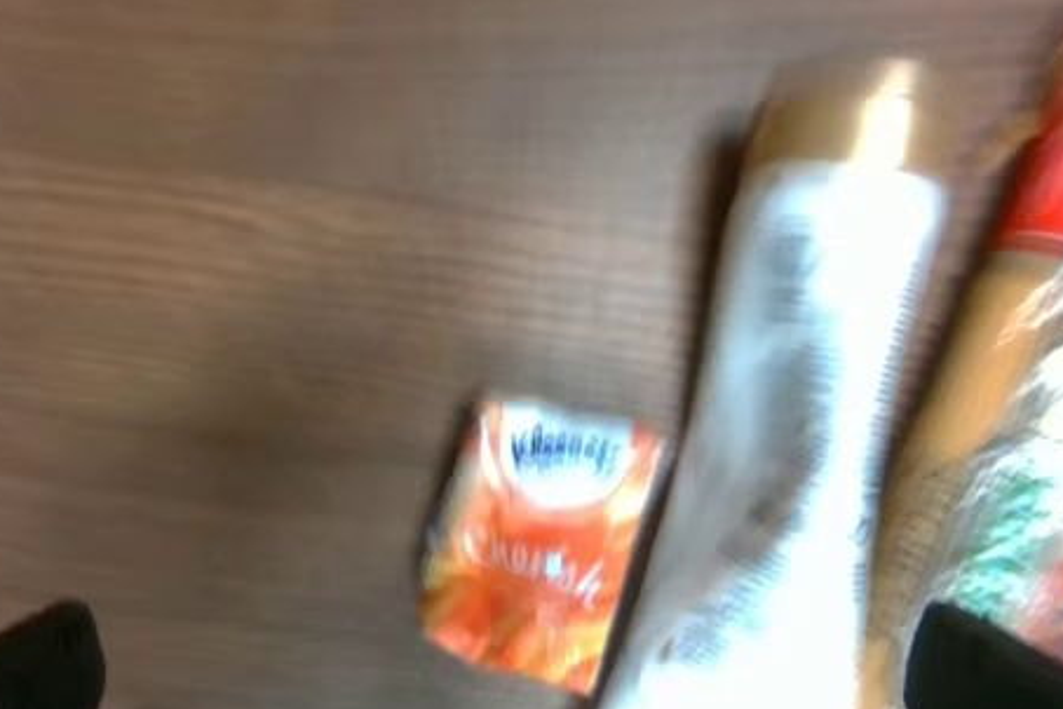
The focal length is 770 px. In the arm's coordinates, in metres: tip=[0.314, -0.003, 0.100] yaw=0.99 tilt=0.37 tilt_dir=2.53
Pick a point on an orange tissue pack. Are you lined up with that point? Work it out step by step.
Orange tissue pack: pixel (533, 534)
Going straight down, the gripper lands at: (485, 469)
Gap right in the picture ~ 0.013 m
Gap up in the picture ~ -0.016 m
Picture right, in the arm's axes = (cos(yaw), sin(yaw)) = (cos(0.99), sin(0.99)) = (0.549, 0.836)
Picture up, in the arm's axes = (-sin(yaw), cos(yaw)) = (-0.836, 0.549)
Move = gap right * picture right + gap up * picture up = 0.013 * (0.549, 0.836) + (-0.016) * (-0.836, 0.549) = (0.021, 0.002) m
Target = tip + move = (0.314, -0.003) + (0.021, 0.002) = (0.335, -0.001) m
Length of the move = sqrt(0.021**2 + 0.002**2) = 0.021 m
Lined up (within 0.02 m)? 0.021 >= 0.02, so no
